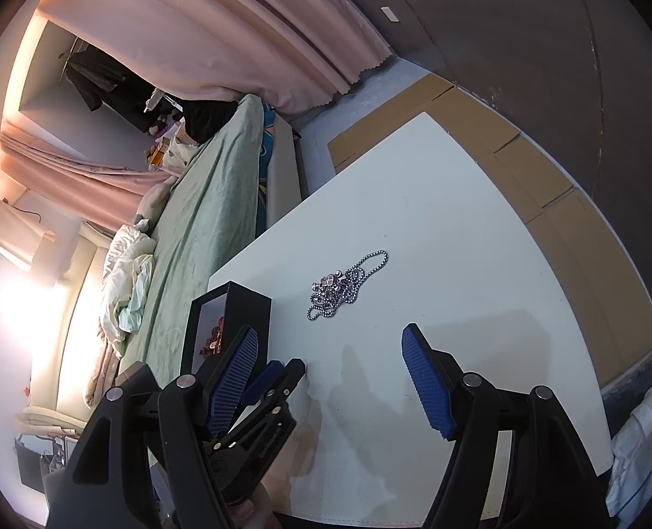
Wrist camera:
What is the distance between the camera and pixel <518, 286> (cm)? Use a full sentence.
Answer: From the lens, pixel <518, 286> is about 13.8 centimeters away.
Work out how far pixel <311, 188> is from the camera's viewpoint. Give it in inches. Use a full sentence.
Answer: The camera is separated from pixel <311, 188> by 48.0 inches.
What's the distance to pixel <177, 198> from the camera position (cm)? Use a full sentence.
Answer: Relative to the camera, pixel <177, 198> sits at a depth of 124.8 centimeters.
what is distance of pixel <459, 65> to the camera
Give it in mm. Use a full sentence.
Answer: The camera is separated from pixel <459, 65> by 656 millimeters.
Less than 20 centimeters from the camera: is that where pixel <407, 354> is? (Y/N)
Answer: Y.
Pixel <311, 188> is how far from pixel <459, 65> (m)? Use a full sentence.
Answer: In the real scene, pixel <459, 65> and pixel <311, 188> are separated by 0.863 meters, point to point.
